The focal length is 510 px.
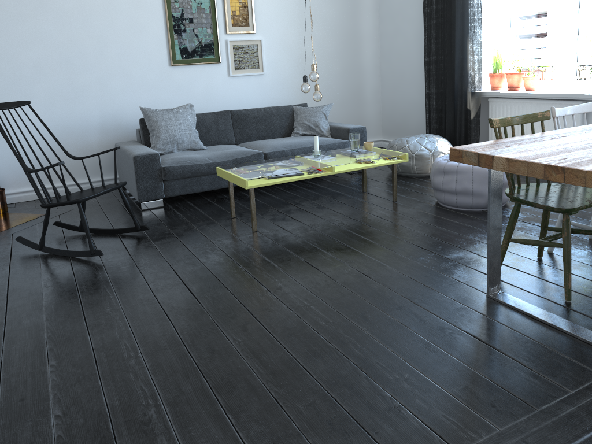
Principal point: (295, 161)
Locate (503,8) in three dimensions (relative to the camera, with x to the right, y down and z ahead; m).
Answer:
(2.21, -1.63, 5.43)

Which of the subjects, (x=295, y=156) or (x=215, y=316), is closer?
(x=215, y=316)

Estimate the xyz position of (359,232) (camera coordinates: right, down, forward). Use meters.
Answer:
(0.44, 0.48, 3.48)

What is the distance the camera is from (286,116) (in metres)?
5.67

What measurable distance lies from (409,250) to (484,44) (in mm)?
3174

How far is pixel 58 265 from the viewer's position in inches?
125

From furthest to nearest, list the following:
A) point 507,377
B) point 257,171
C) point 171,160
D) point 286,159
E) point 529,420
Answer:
point 286,159 > point 257,171 > point 171,160 > point 507,377 > point 529,420

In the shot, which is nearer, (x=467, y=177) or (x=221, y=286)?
(x=221, y=286)

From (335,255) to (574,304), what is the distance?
1.28 meters

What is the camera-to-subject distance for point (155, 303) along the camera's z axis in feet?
8.41

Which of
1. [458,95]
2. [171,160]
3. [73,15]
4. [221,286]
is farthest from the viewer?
[458,95]

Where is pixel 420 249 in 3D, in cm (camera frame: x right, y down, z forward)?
(75, 54, 310)

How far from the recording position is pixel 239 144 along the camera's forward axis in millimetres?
5404

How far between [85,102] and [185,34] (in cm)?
125

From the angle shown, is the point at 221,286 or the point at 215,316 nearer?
the point at 215,316

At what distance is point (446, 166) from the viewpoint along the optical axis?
3.85 m

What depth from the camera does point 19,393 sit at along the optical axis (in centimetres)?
189

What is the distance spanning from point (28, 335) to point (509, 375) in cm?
204

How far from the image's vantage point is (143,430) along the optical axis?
1652mm

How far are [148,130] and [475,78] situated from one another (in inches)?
130

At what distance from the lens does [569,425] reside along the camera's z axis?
1.56m

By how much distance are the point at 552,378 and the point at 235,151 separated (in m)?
3.43

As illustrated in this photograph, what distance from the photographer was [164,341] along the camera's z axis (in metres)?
2.19
